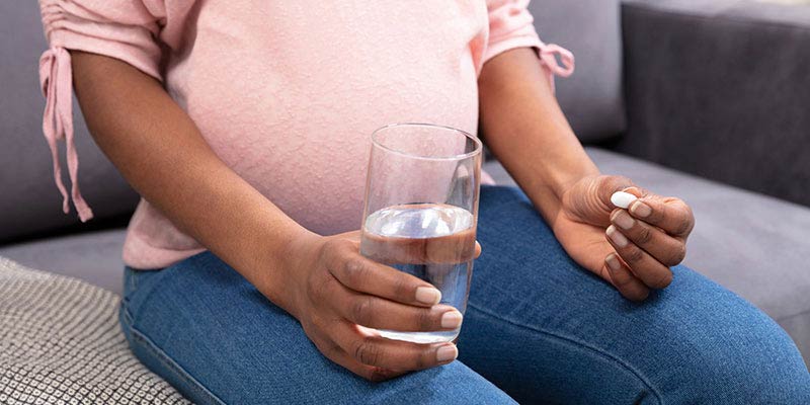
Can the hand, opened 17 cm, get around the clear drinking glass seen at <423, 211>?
Yes.

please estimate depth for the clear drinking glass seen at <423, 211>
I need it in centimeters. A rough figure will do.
92 cm.

